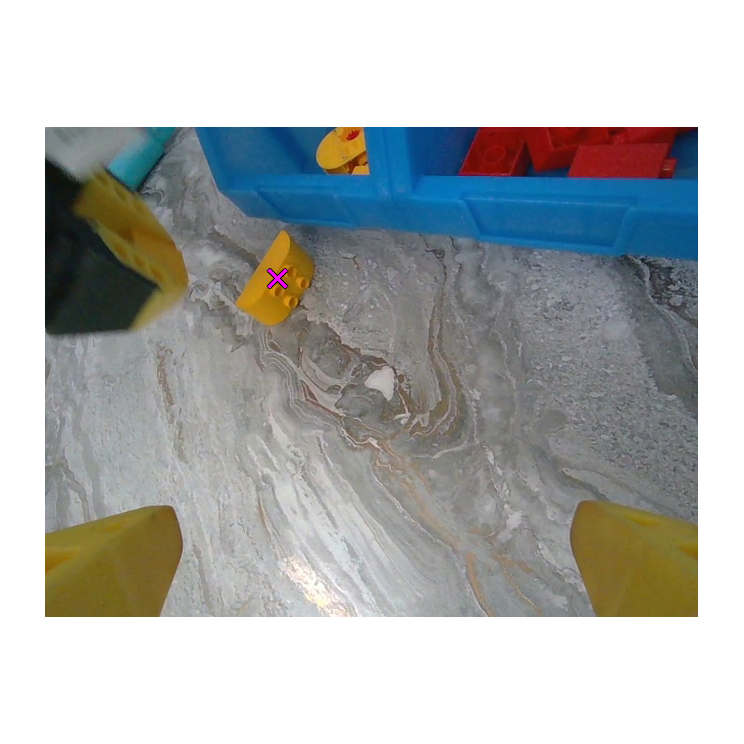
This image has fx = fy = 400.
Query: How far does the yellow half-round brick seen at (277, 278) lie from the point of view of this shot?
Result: Approx. 273 mm.
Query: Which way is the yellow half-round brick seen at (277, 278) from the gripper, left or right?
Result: Left.
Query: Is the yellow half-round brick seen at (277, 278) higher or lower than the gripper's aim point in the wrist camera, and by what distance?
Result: 14 mm up.
